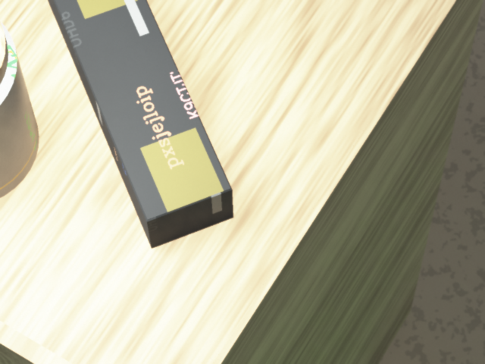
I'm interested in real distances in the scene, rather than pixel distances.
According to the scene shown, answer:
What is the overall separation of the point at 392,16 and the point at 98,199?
0.708 feet

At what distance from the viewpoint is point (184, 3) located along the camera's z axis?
0.96 m

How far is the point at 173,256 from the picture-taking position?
88.4 cm

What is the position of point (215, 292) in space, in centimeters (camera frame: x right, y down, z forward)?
(-1.5, 6.2, 87.4)

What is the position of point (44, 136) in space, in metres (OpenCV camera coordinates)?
(-0.118, -0.027, 0.919)

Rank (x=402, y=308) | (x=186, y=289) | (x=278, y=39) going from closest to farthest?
(x=186, y=289), (x=278, y=39), (x=402, y=308)

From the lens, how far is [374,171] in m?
0.99

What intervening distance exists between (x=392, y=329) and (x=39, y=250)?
684 millimetres

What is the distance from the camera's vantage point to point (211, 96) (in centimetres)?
92.9

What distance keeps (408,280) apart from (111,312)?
1.995 feet

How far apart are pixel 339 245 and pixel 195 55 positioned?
0.540 ft

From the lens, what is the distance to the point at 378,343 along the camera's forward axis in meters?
1.46

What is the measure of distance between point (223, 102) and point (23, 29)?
13.4 centimetres

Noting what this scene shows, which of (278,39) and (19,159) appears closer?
(19,159)

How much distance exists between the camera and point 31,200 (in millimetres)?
900

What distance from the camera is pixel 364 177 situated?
0.97m

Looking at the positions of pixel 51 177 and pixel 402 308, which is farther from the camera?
pixel 402 308

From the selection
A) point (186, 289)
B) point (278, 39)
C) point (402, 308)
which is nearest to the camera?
point (186, 289)

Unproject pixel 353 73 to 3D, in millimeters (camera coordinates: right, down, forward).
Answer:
(67, -65, 934)

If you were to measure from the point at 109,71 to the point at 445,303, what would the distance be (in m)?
0.77

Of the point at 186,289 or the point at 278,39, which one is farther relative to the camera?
the point at 278,39

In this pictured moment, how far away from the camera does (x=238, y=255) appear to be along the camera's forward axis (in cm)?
88.3

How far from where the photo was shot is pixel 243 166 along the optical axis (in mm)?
908
